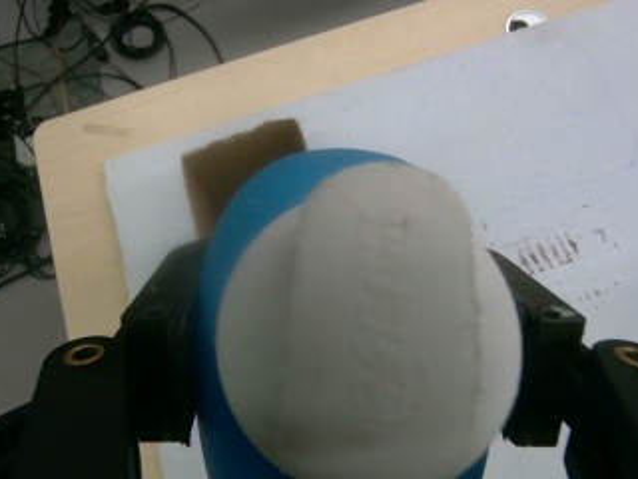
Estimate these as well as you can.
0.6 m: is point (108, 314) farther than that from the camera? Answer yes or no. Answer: no
